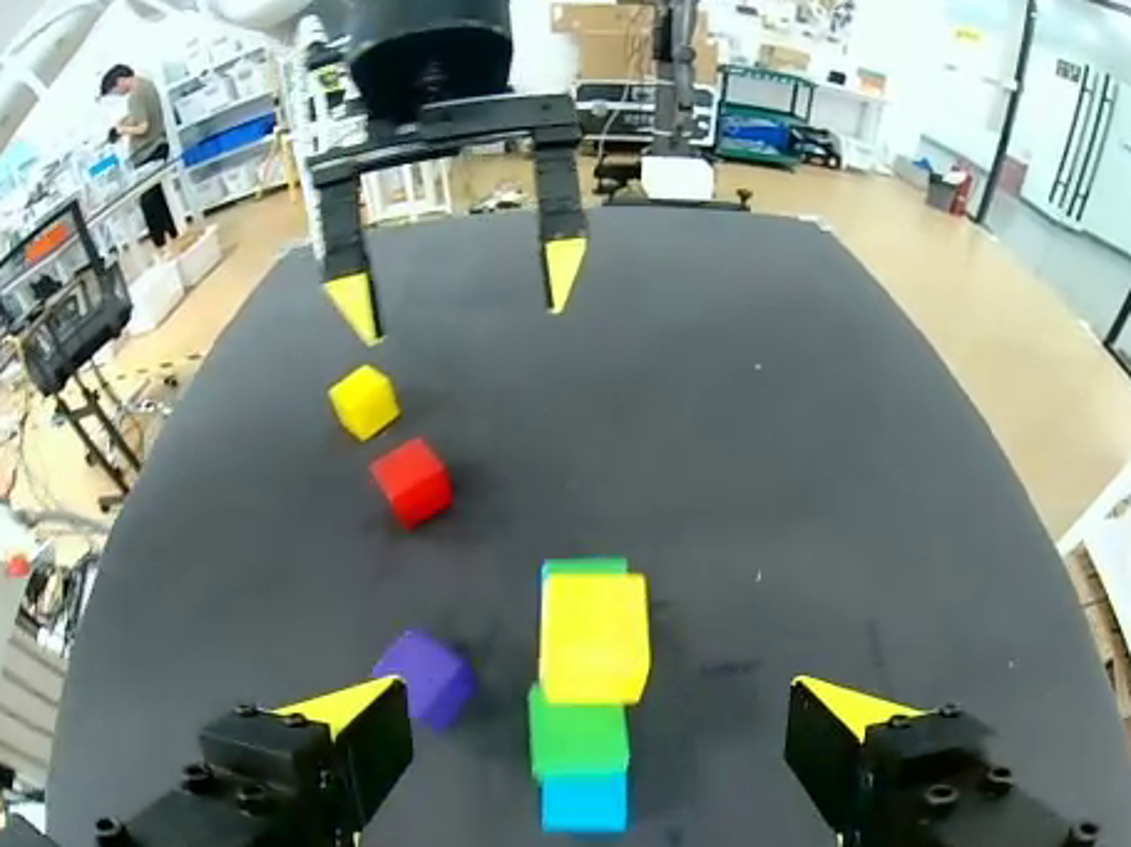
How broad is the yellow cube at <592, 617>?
About 0.030 m
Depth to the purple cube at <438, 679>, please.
About 0.193 m
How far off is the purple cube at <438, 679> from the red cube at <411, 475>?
About 0.112 m
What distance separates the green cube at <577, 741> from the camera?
About 0.154 m
